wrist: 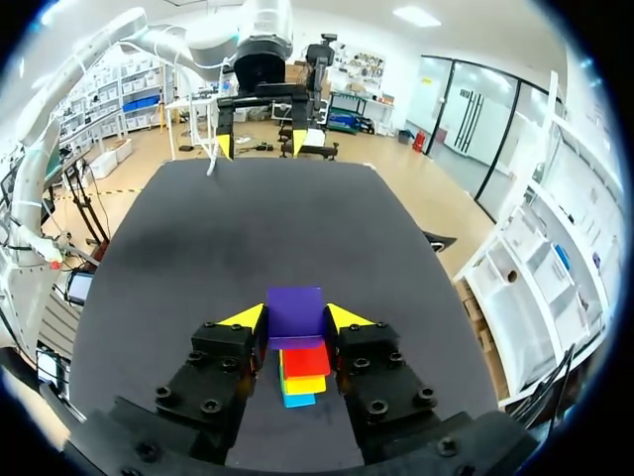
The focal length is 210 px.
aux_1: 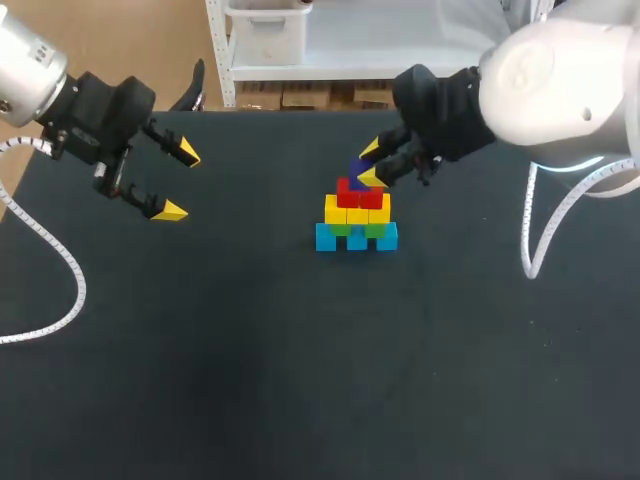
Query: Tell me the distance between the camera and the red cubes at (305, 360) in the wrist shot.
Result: In camera coordinates, the red cubes at (305, 360) in the wrist shot has a depth of 5.6 in.
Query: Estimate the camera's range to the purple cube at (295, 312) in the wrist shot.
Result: The camera is separated from the purple cube at (295, 312) in the wrist shot by 4.0 in.
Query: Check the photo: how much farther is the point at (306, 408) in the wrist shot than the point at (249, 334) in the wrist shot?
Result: The point at (306, 408) in the wrist shot sits deeper in the scene than the point at (249, 334) in the wrist shot, by 4.1 in.
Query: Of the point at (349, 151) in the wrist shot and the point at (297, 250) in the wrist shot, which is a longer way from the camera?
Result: Depth comparison of the point at (349, 151) in the wrist shot and the point at (297, 250) in the wrist shot: the farther is the point at (349, 151) in the wrist shot.
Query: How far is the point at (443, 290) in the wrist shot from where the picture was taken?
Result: The distance between the lens and the point at (443, 290) in the wrist shot is 12.6 in.
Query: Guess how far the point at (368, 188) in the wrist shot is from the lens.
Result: From the lens, the point at (368, 188) in the wrist shot is about 21.3 in away.
